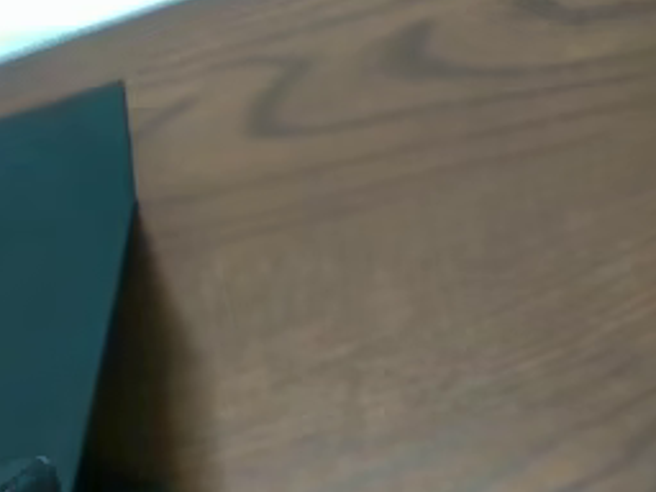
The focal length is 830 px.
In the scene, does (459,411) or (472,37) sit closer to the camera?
(459,411)

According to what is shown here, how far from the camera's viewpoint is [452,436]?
42.3 cm

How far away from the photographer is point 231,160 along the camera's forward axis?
495mm

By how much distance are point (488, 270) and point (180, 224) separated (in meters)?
0.18

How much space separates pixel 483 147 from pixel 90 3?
10.36 inches

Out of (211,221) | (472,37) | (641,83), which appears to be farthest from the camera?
(211,221)

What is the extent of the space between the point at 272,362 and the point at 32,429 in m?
0.12

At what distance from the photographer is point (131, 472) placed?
0.48 metres

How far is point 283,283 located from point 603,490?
0.20 metres

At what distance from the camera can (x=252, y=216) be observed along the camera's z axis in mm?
484

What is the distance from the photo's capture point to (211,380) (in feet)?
1.56

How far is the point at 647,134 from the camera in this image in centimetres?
41.4

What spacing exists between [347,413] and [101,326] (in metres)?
0.14

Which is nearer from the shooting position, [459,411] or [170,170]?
[459,411]

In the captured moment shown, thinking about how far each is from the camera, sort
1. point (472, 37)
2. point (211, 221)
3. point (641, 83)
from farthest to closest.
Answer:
point (211, 221), point (472, 37), point (641, 83)

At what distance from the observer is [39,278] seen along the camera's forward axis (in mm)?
499

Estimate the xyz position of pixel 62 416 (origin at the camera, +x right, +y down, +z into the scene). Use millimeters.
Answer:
(-125, 82, 428)

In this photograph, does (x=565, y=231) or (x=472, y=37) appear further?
(x=472, y=37)

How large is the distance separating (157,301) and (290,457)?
119 millimetres

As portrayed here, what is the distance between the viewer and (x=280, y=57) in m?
0.50

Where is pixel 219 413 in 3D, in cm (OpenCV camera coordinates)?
(-5.6, 9.1, 46.9)

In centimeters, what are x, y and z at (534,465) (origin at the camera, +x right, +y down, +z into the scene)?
(10.3, 10.9, 40.6)

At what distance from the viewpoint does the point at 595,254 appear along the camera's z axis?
41.2 cm
